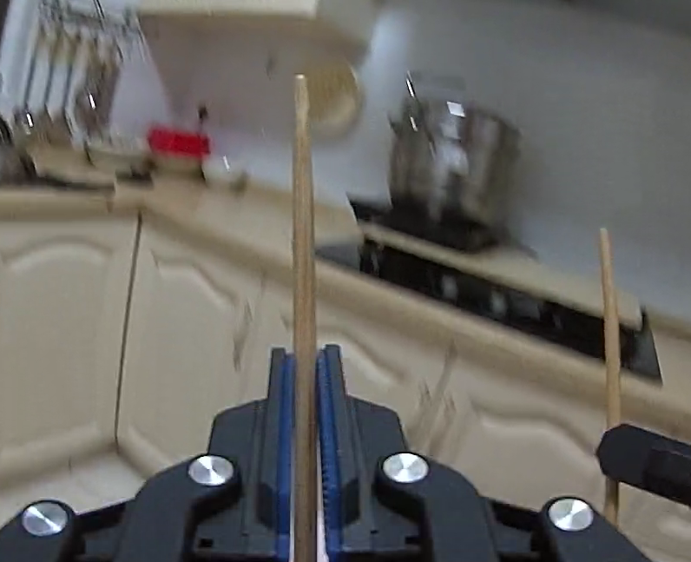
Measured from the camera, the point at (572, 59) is 4.0 feet away.
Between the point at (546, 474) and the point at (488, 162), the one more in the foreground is the point at (546, 474).
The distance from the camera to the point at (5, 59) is 4.2 feet.
